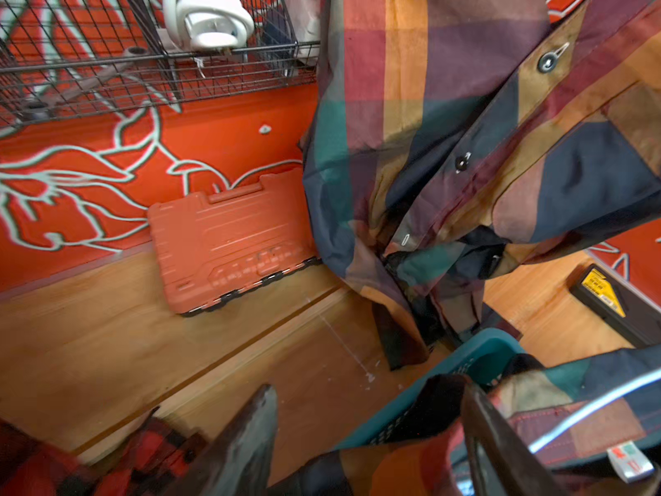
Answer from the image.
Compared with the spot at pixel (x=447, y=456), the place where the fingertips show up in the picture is higher.
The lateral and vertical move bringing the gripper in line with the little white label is 14 cm to the right and 9 cm down.
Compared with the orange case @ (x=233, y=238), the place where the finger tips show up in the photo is lower.
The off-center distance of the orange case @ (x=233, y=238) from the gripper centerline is 22 cm to the left.
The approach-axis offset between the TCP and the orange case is 33 cm.
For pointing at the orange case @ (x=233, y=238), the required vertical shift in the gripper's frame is down.
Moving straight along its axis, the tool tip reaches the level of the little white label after 2 cm.
